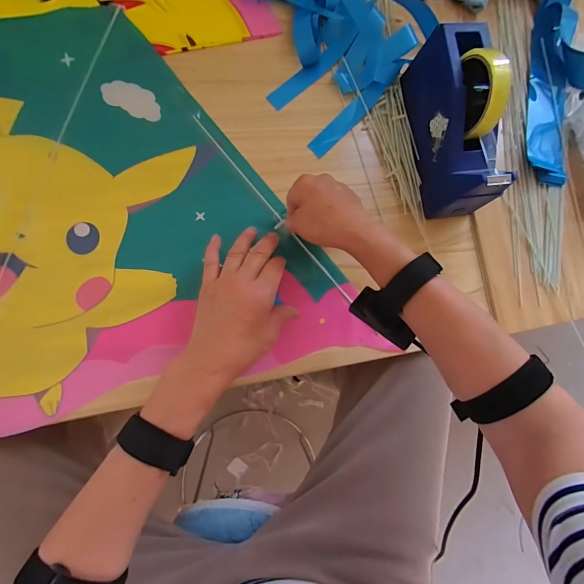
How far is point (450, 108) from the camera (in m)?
0.363
